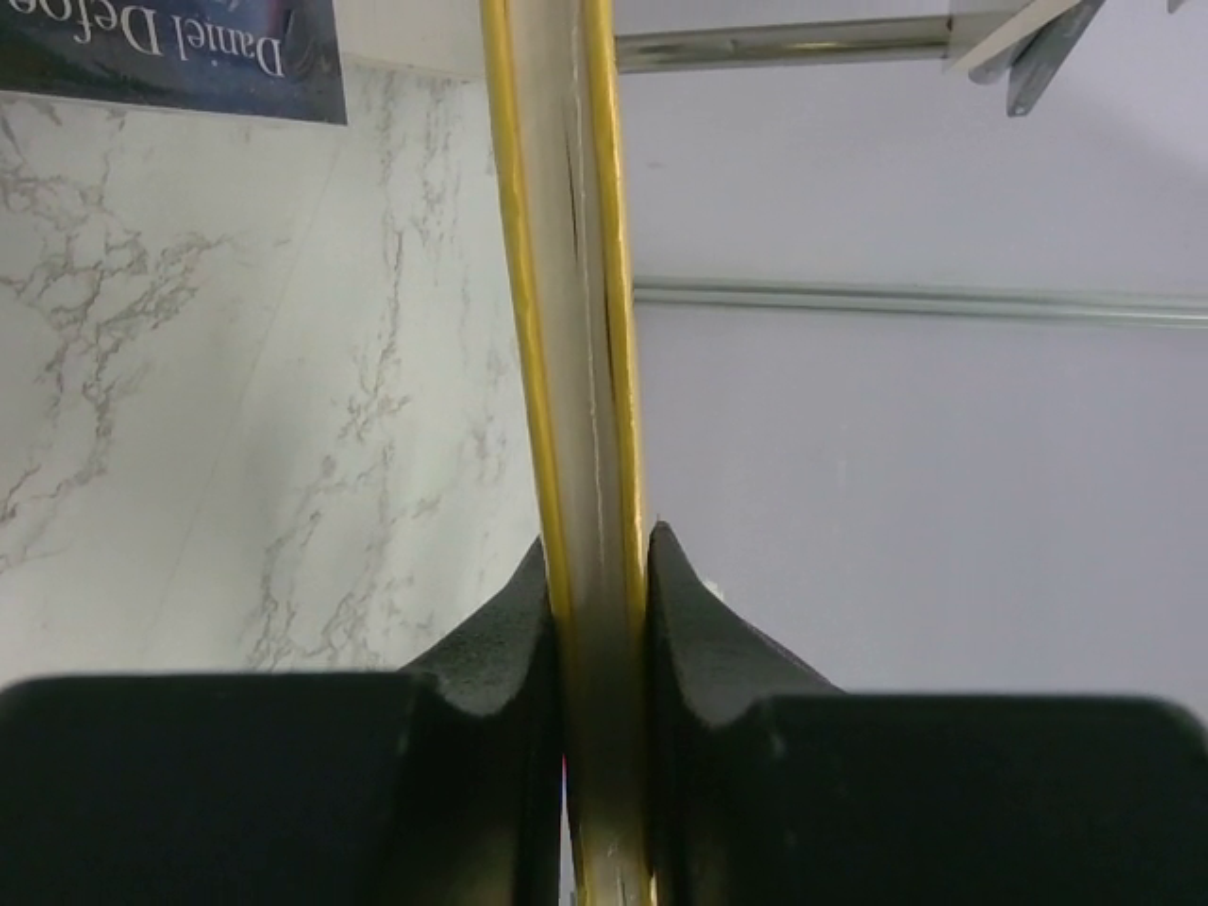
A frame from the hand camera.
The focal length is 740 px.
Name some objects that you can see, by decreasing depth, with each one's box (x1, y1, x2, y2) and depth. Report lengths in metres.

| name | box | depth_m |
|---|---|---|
| metal rod | [634, 277, 1208, 328] | 0.831 |
| metal rod | [617, 15, 951, 74] | 0.435 |
| dark blue book | [0, 0, 345, 125] | 0.216 |

